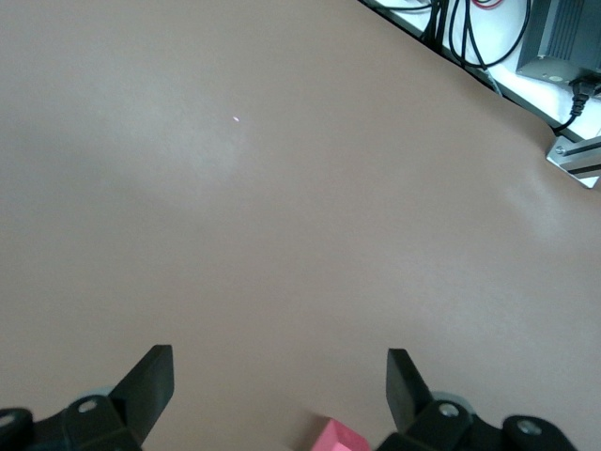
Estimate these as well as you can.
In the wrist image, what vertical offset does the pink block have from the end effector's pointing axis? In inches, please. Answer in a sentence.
Shift 9.6 inches down to line up.
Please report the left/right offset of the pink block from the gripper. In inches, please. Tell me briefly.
2.1 inches to the right or so.
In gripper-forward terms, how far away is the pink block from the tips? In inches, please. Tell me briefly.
11.8 inches more.
